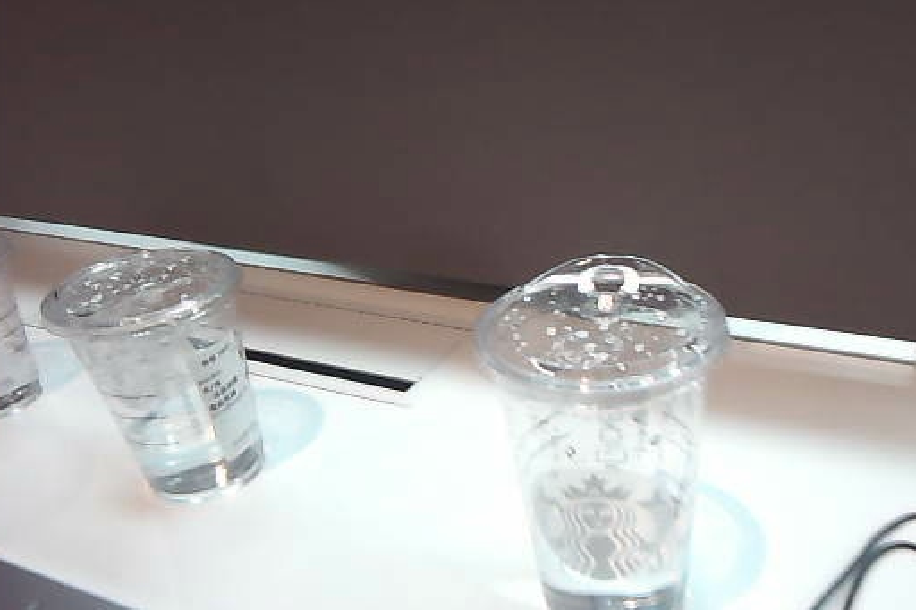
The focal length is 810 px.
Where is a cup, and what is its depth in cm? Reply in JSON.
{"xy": [147, 319], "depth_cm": 39.8}
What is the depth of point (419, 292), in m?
0.693
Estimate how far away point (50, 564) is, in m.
0.428
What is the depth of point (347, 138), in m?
0.614
